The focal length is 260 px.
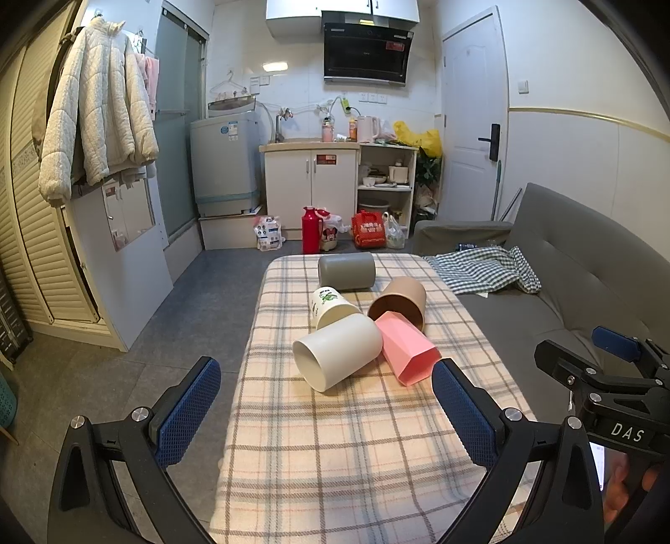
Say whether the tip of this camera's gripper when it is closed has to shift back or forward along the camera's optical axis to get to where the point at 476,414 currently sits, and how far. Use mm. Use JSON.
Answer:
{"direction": "back", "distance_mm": 63}

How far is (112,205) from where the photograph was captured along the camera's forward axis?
83.7cm

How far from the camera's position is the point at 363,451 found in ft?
0.781

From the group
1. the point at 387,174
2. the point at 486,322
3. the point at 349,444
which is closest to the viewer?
the point at 349,444

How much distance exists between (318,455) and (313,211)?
63.66 inches

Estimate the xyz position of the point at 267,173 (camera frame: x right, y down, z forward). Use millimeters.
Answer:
(-446, -869, 1805)

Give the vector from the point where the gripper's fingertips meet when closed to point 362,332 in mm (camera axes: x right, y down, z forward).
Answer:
(47, 23, 188)

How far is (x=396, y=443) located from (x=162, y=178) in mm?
1795

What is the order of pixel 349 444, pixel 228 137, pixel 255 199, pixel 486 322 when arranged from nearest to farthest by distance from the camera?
pixel 349 444
pixel 486 322
pixel 228 137
pixel 255 199

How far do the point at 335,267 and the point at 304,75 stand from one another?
2.231 meters

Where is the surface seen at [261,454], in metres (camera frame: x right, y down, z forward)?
(-0.071, 0.182, 0.231)

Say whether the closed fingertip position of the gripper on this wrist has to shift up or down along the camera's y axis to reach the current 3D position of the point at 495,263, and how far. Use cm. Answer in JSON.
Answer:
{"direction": "up", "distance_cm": 14.0}

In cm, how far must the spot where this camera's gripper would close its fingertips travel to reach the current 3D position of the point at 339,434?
18.5

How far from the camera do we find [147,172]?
101.1 cm

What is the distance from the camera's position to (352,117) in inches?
75.75

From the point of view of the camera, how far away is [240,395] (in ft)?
0.981

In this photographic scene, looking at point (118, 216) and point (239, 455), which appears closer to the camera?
point (239, 455)

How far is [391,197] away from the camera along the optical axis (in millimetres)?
2124

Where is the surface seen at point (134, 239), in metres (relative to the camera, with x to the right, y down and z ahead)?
(-1.000, -0.245, 1.053)

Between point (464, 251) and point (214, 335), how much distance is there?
48.28 inches

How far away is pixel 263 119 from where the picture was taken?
190.4 centimetres

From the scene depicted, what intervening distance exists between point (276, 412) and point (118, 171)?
1117 mm

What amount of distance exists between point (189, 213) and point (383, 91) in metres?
1.994

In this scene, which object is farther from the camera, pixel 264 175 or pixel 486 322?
pixel 264 175

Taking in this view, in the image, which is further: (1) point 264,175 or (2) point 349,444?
(1) point 264,175

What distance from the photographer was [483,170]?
1.372 metres

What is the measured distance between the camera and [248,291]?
1.459 metres
